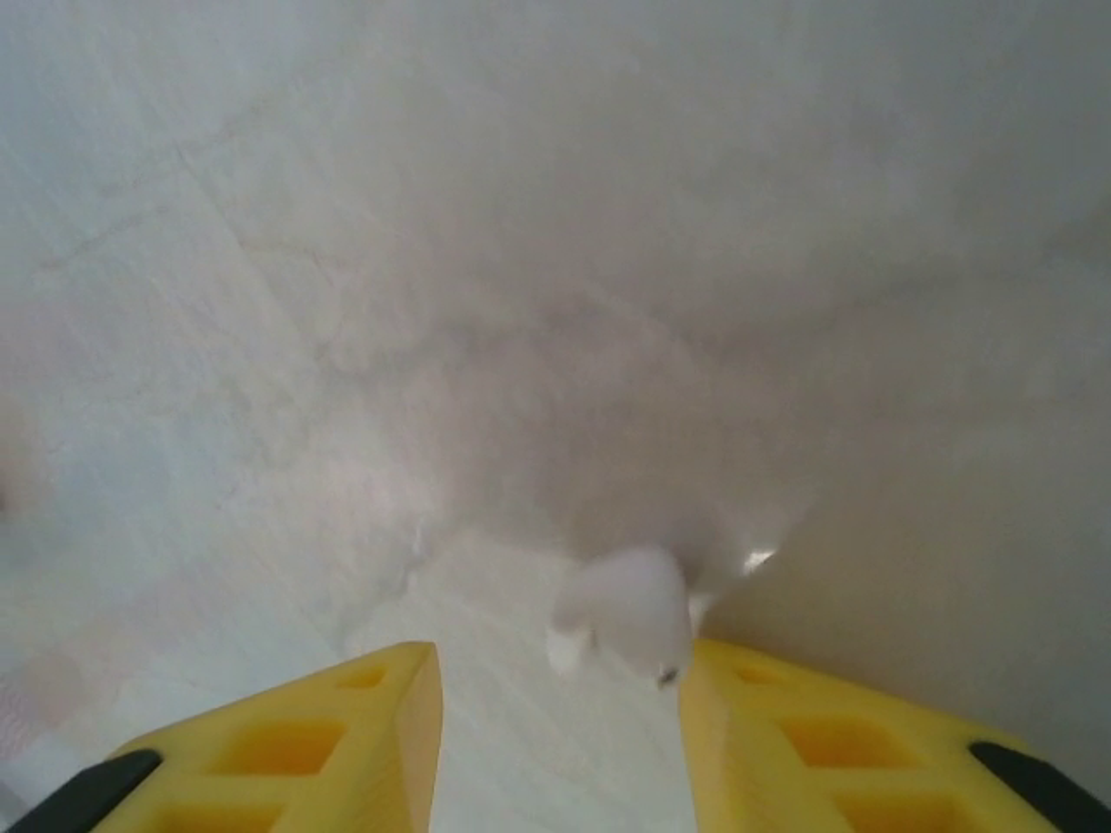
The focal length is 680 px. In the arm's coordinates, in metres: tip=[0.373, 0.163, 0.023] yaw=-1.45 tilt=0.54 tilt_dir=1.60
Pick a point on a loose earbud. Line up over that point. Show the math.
Loose earbud: pixel (622, 611)
Going straight down, the gripper lands at: (592, 633)
Gap right in the image ≈ 0.005 m
Gap up in the image ≈ 0.006 m
Image right, in the arm's axes = (cos(yaw), sin(yaw)) = (cos(-1.45), sin(-1.45)) = (0.121, -0.993)
Image up, in the arm's axes = (-sin(yaw), cos(yaw)) = (0.993, 0.121)
Move = gap right * image right + gap up * image up = 0.005 * (0.121, -0.993) + 0.006 * (0.993, 0.121) = (0.007, -0.004) m
Goal = tip + move = (0.373, 0.163) + (0.007, -0.004) = (0.380, 0.159) m
Length of the move = sqrt(0.007^2 + (-0.004)^2) = 0.008 m
Lined up before the move (within 0.02 m)? 0.008 < 0.02, so yes
